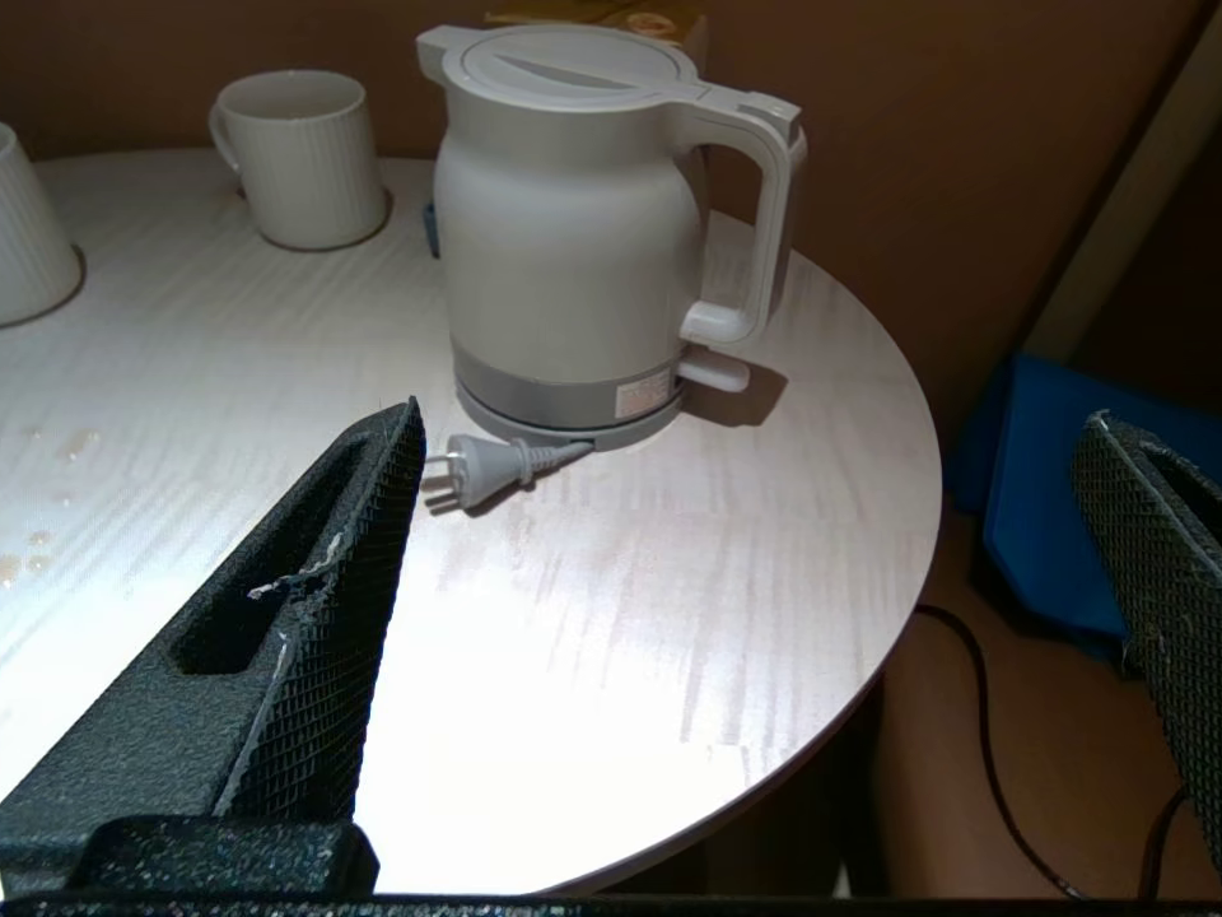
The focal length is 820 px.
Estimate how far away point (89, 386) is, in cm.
46.8
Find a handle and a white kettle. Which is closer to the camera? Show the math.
Handle: at (215, 129), depth ≈ 55.6 cm
White kettle: at (583, 106), depth ≈ 33.1 cm
Depths: 33.1 < 55.6
Closer: white kettle
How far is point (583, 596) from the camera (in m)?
0.38
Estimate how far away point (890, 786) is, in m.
0.71
